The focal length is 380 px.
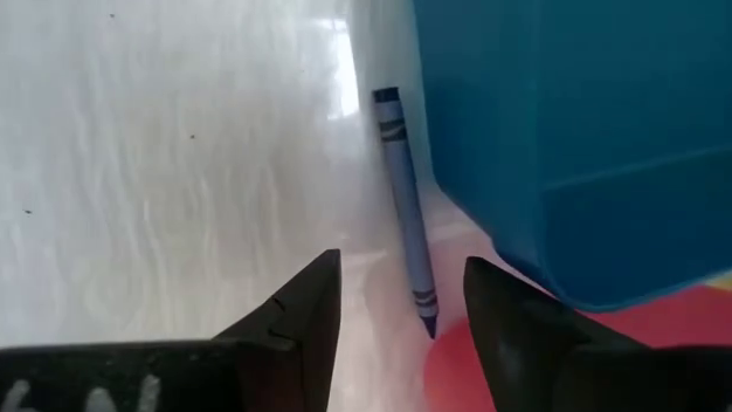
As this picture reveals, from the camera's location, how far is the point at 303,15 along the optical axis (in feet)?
0.360

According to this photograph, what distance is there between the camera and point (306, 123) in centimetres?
11.2

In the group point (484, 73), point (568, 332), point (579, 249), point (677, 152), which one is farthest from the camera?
point (677, 152)

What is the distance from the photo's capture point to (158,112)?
0.101 m

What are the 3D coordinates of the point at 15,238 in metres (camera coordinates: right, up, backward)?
(-0.087, -0.008, -0.095)

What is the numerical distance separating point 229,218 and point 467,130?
2.72 inches

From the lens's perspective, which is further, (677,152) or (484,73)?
(677,152)

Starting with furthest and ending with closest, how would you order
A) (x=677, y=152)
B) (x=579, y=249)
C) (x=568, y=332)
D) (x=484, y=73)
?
(x=677, y=152) > (x=579, y=249) > (x=484, y=73) > (x=568, y=332)

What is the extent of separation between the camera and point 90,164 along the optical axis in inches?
3.83

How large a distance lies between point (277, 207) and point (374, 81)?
0.048 metres

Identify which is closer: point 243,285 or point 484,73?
point 484,73

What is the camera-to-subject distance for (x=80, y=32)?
0.095m

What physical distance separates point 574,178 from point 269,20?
0.120m

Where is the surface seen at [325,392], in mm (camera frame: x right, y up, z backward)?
(-9, -42, -85)

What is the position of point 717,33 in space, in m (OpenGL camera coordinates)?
(0.144, 0.071, -0.153)

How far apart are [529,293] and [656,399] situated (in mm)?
34

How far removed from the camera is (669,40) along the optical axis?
0.482 ft

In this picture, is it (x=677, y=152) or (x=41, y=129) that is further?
(x=677, y=152)

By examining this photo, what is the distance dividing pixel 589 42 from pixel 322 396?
0.148 m

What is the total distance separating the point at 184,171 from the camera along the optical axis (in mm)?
103

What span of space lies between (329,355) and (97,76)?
9.0 cm

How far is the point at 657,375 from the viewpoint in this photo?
44 millimetres

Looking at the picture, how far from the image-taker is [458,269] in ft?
0.449
